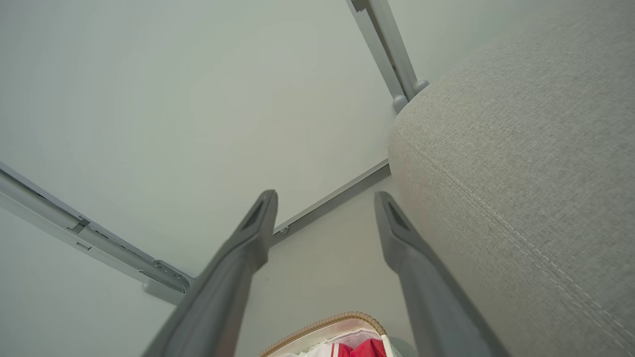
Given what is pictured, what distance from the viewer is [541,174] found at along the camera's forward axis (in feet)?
0.64

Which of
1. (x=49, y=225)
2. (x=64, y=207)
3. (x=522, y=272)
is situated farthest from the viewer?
(x=64, y=207)

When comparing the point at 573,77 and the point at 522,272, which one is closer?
the point at 522,272

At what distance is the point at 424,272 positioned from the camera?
0.07 metres

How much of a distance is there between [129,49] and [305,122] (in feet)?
1.46

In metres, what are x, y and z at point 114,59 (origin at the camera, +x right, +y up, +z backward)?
(-0.476, 0.322, -0.538)

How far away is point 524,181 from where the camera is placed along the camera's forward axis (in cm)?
20.4

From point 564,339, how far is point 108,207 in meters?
1.05

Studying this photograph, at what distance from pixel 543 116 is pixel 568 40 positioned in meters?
0.12

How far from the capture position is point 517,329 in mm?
208

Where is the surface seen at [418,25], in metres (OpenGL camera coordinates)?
(0.247, 0.426, -0.584)

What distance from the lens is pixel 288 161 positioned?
2.471ft

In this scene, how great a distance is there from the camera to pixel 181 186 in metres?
0.76

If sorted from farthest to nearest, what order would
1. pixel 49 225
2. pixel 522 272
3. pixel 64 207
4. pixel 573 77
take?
pixel 64 207
pixel 49 225
pixel 573 77
pixel 522 272

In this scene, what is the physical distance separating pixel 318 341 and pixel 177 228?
642 mm

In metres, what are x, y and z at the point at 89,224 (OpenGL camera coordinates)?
(-0.756, -0.089, -0.768)

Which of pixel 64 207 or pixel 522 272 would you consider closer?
pixel 522 272

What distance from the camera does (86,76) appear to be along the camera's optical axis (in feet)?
1.79

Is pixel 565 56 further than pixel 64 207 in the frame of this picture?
No

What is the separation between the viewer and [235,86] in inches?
24.23

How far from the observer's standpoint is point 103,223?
794mm

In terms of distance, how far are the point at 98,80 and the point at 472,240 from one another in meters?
0.82

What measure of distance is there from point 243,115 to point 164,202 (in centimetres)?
39.9
